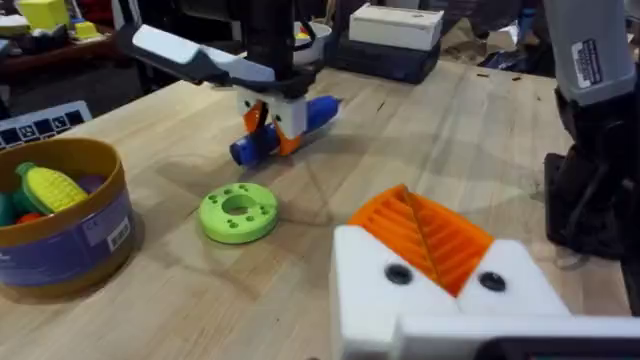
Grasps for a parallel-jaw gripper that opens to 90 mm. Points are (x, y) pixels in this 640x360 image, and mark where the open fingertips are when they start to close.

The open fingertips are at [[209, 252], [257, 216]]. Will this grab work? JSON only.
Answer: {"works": false, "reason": "finger_hits_object"}

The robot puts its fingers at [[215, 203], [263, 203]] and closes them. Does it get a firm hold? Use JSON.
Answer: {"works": false, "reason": "too_narrow"}

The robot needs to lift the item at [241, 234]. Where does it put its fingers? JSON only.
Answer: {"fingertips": [[231, 257], [238, 212]]}

